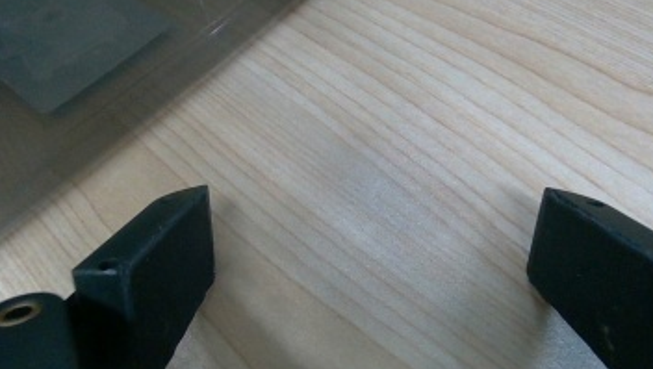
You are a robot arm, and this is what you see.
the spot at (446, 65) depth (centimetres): 13.3
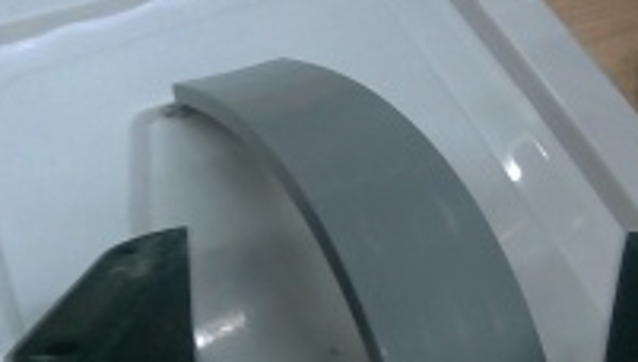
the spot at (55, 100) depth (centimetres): 16.3
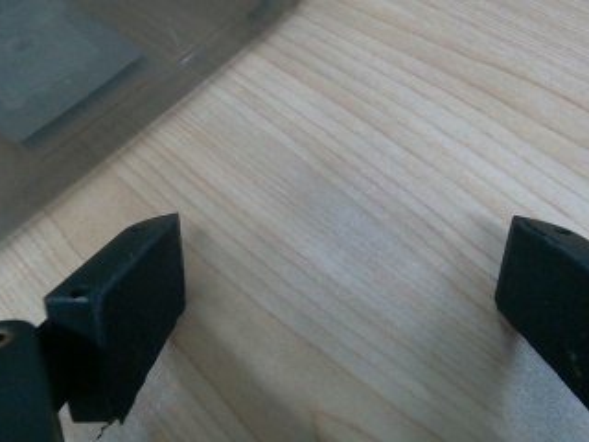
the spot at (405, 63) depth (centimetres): 13.9
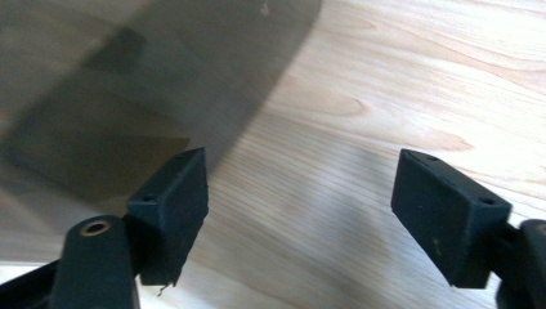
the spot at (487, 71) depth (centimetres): 14.9
